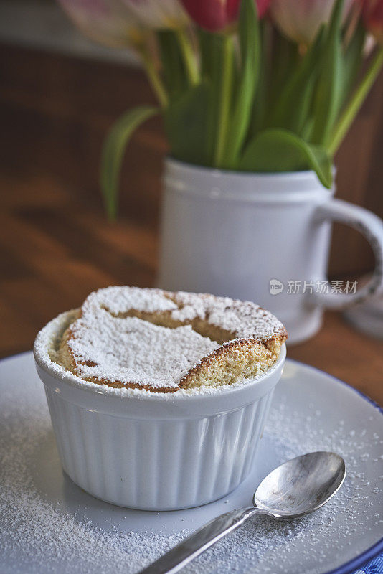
Query: Range to the white ramekin? Reply in plain English.
Result: It's roughly 342 millimetres from the lens.
Query: What depth does the camera see the spoon bowl at <300, 485> at? Reply in plain English.
Result: That's 361 millimetres.
